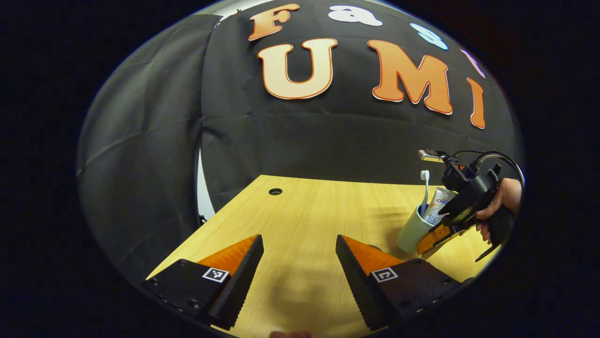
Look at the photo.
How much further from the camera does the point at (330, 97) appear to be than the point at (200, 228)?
With the point at (200, 228) set to zero depth, the point at (330, 97) sits at 14.6 cm.
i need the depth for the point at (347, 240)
The photo places the point at (347, 240) at a depth of 13.0 cm.
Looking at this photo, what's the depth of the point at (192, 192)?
Judging by eye, the point at (192, 192) is 59.1 cm from the camera.
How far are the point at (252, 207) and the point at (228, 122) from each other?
The real-world distance between the point at (252, 207) and the point at (228, 122) is approximately 46.5 cm.
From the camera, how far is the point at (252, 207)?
The range from the camera to the point at (252, 207) is 51.8 cm.
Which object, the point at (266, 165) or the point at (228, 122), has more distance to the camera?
In terms of distance to the camera, between the point at (266, 165) and the point at (228, 122) the larger belongs to the point at (266, 165).
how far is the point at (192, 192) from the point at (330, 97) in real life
In the real scene, the point at (330, 97) and the point at (192, 192) are separated by 79.5 cm, point to point.
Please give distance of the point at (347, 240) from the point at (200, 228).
A straight line from the point at (347, 240) to the point at (200, 228) would be 46.2 cm long.
